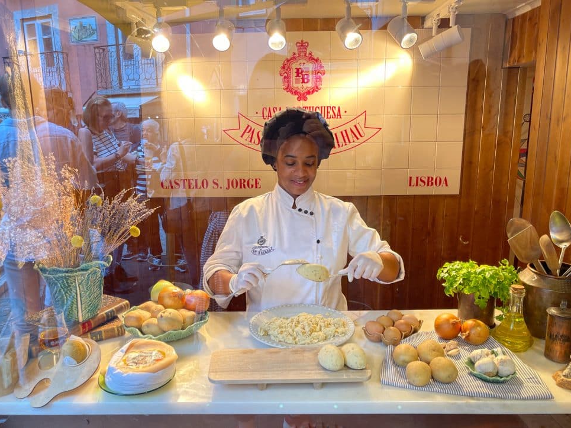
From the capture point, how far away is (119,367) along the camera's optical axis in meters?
0.86

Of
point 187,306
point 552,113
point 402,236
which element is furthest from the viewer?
point 402,236

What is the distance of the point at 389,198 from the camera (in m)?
2.09

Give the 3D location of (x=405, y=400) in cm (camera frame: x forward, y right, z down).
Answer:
(83, 25, 39)

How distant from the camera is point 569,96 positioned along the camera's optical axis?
139 cm

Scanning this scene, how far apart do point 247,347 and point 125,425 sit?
1.06 feet

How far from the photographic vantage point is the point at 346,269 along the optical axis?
1.17m

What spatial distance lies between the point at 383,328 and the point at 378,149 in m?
1.20

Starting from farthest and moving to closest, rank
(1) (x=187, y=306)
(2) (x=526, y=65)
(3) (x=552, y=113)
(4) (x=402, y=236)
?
1. (4) (x=402, y=236)
2. (2) (x=526, y=65)
3. (3) (x=552, y=113)
4. (1) (x=187, y=306)

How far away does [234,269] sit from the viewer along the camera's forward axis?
4.69 feet

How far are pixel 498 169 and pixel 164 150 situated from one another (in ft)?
5.37

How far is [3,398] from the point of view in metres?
0.84

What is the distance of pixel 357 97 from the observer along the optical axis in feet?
6.58

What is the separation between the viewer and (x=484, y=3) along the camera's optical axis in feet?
5.41

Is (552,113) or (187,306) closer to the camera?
(187,306)

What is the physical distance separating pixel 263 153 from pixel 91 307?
2.64 ft

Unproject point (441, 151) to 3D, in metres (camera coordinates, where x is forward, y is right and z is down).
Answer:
(2.01, 0.78, -0.31)

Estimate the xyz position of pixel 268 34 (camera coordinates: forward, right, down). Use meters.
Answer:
(1.88, -0.08, -0.85)

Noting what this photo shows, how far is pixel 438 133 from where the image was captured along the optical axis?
6.55 feet

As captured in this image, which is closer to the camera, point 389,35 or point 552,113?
point 552,113

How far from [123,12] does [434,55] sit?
140cm

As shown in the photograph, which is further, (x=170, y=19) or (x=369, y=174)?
(x=369, y=174)

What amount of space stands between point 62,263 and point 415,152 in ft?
5.46
